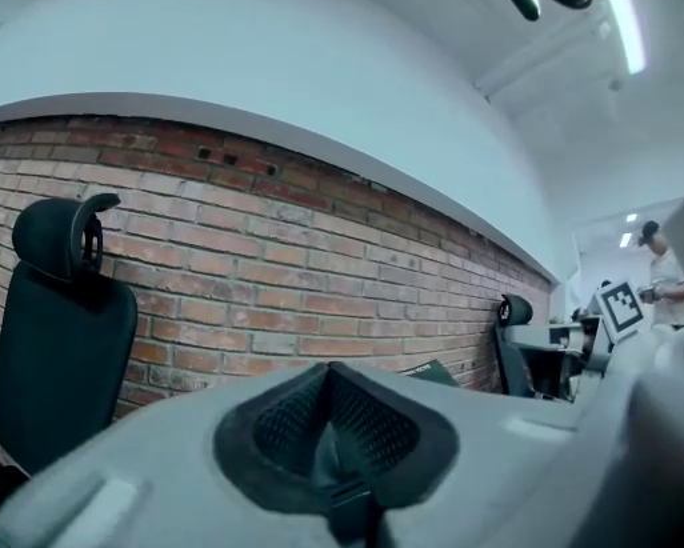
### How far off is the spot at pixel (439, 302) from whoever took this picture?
About 760 millimetres

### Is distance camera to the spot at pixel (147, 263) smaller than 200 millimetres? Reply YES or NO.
NO

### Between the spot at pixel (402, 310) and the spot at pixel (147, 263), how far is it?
About 744 millimetres

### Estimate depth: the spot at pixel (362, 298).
About 602 millimetres

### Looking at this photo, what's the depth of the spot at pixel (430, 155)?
About 601 millimetres

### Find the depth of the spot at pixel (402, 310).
About 669 millimetres

